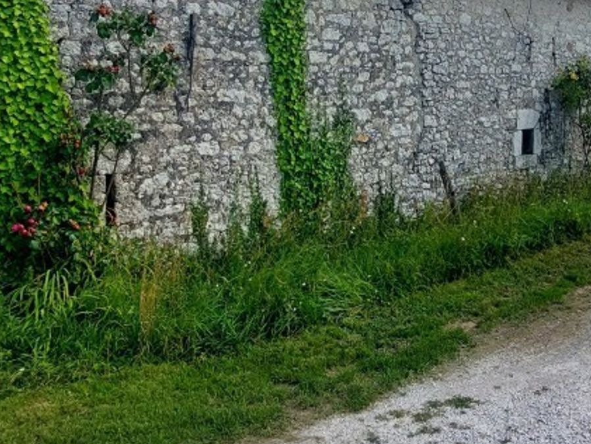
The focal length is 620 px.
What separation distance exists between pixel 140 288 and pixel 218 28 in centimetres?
286

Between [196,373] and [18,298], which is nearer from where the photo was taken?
[196,373]

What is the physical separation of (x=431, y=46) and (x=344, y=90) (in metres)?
1.65

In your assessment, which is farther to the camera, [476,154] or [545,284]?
[476,154]

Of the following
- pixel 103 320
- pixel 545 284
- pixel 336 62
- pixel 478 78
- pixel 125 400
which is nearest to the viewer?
pixel 125 400

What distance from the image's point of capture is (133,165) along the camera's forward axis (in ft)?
20.6

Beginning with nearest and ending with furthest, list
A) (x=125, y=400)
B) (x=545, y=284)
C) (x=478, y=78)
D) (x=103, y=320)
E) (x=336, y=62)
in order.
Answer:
(x=125, y=400)
(x=103, y=320)
(x=545, y=284)
(x=336, y=62)
(x=478, y=78)

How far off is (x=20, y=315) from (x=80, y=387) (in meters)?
1.23

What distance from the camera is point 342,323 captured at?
547 centimetres

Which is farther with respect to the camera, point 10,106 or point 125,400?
point 10,106

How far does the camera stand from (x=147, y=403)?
4280 mm

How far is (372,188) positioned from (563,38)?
4.75 m

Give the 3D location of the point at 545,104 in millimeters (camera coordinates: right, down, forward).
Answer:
(4147, -1949, 9697)

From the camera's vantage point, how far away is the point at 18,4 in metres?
5.44

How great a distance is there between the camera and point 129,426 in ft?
13.2

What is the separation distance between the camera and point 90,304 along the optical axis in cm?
529

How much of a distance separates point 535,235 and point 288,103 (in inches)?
131

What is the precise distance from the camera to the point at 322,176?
748 cm

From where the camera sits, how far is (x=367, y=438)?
3780mm

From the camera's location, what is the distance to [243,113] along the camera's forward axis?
22.4 feet

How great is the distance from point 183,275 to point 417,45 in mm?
4430

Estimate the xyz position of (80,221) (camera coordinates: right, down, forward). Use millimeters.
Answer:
(-1837, -36, 5749)

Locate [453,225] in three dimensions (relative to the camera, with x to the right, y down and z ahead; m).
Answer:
(2.03, 0.04, 7.77)
